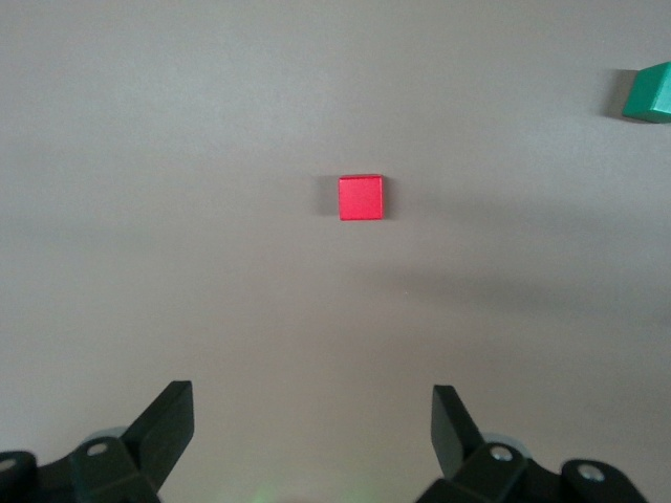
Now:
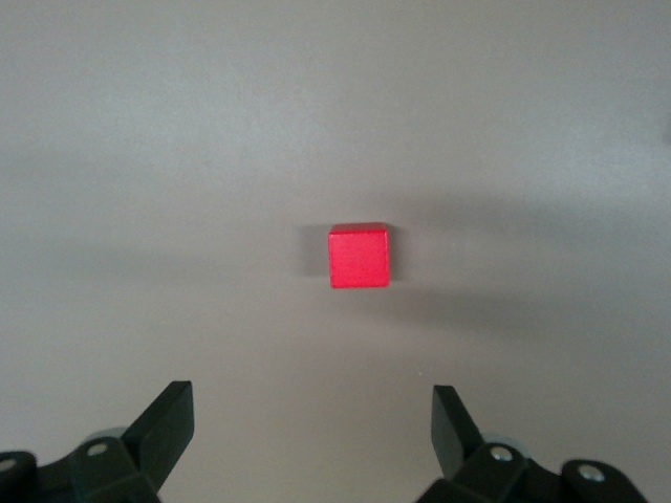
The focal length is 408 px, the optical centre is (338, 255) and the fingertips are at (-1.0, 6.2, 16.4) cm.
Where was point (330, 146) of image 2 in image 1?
[340, 115]
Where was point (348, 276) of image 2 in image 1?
[353, 210]
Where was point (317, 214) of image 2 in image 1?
[329, 167]
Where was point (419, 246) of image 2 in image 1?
[408, 193]
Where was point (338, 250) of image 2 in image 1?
[345, 191]
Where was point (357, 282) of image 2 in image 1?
[359, 215]
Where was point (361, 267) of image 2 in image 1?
[362, 204]
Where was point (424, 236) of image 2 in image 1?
[410, 184]
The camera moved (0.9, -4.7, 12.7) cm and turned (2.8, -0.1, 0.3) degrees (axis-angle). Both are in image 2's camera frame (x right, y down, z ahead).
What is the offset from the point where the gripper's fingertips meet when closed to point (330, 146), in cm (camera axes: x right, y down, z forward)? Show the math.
Match in image 1: (340, 115)
Lens distortion: small, but the parallax is too slight for a reliable depth
Estimated depth ≈ 37.2 cm
Right of the camera ≈ -0.7 cm
Down from the camera ≈ -10.1 cm
From the fingertips = (right, down, depth) − fingertips = (-0.7, -10.1, 37.2) − (-1.0, 6.2, 16.4) = (0.3, -16.3, 20.8) cm
Between the fingers? no
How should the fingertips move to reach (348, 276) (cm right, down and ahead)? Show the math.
Match in image 1: (353, 210)
Lens distortion: small
Corrected for the turn = (353, 210) rotated by (-2.8, 0.1, -0.3) degrees = (353, 230)
Disparity in y = 230 − 276 = -46 px
Pixels from centre = 230 − 255 = -25 px
Depth = (focal length × move down − pixels from centre × move ahead) / disparity = (408 × (-4.7) − (-25) × 12.7) / (-46) = (-1917.6 − (-317.5)) / (-46) = -1600.1 / (-46) = 34.8 cm
Right of the camera = (x − centre x) × depth / focal length = (348 − 338) × 34.8 / 408 = 0.9 cm
Down from the camera = (y − centre y) × depth / focal length = (276 − 255) × 34.8 / 408 = 1.8 cm
From the fingertips = (right, down, depth) − fingertips = (0.9, 1.8, 34.8) − (-1.0, 6.2, 16.4) = (1.9, -4.4, 18.4) cm
Between the fingers? no
